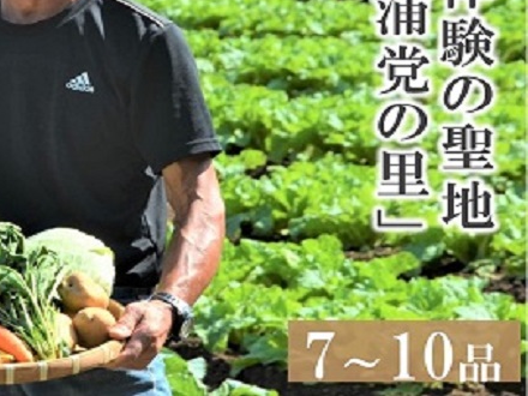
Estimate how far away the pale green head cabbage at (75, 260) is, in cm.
344.7
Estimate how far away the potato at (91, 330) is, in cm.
330.1
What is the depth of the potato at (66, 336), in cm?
330.9
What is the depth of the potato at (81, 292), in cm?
338.1
